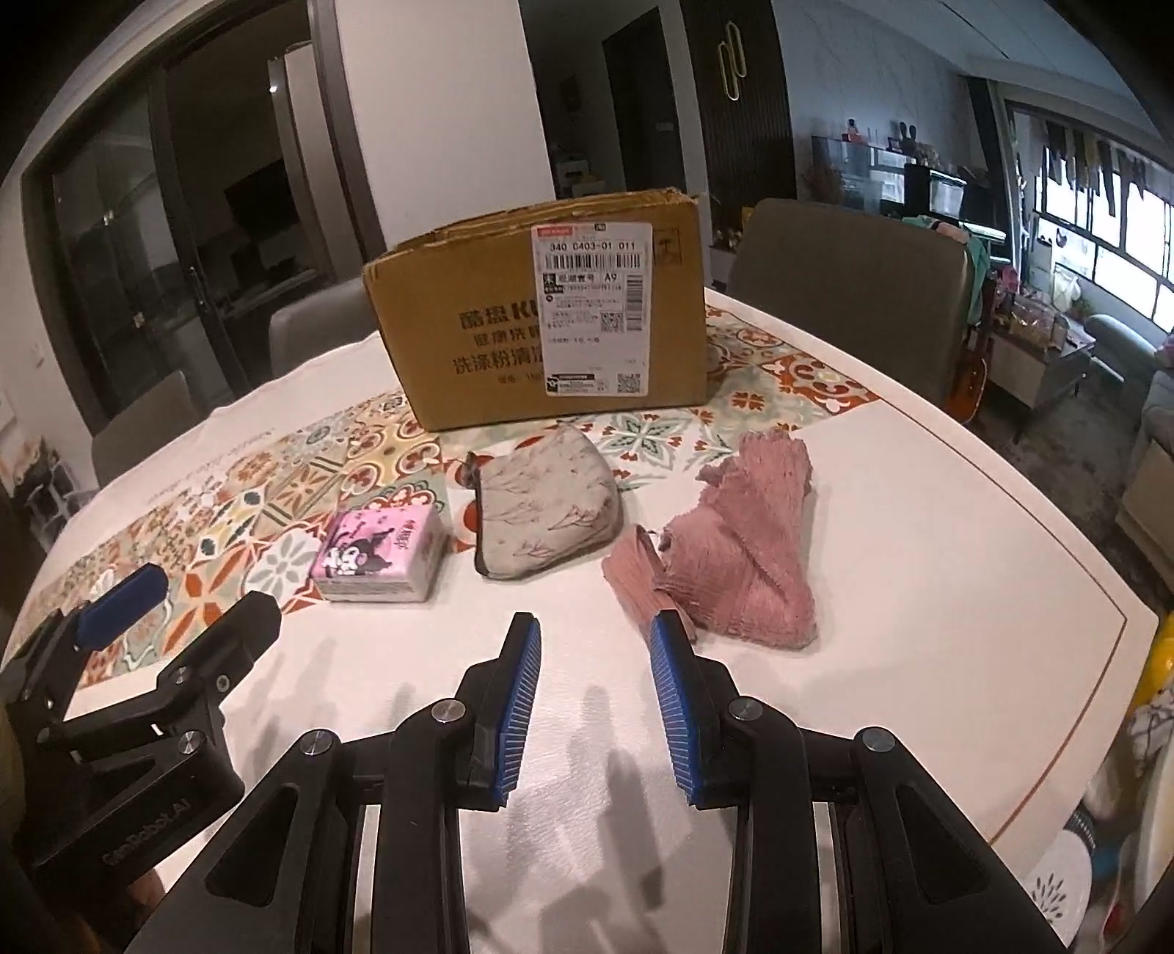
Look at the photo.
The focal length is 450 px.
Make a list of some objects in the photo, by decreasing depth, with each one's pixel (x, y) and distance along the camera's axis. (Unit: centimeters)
1. gray chair: [330, 318]; 65.4 cm
2. gray chair: [894, 295]; 36.0 cm
3. brown cardboard box: [455, 304]; 27.6 cm
4. beige fabric pouch: [552, 500]; 24.4 cm
5. pink tissue pack: [389, 554]; 21.9 cm
6. pink cloth: [731, 561]; 17.8 cm

